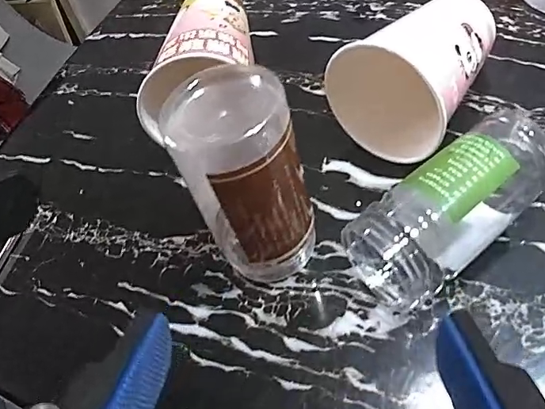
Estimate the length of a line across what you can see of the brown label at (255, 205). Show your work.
True size ≈ 4.3 cm
Edges: (227, 220), (303, 182)
Size in the image = √((303 − 227)² + (220 − 182)²) = 85 px
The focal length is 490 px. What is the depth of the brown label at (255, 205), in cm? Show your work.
Depth = focal length × true size / size in the image = 490 × 4.3 / 85 = 24.8 cm
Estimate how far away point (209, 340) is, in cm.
27.4
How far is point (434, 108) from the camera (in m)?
0.282
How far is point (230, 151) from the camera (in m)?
0.204
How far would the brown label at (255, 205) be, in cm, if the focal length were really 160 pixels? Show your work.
Depth = focal length × true size / size in the image = 160 × 4.3 / 85 = 8.1 cm
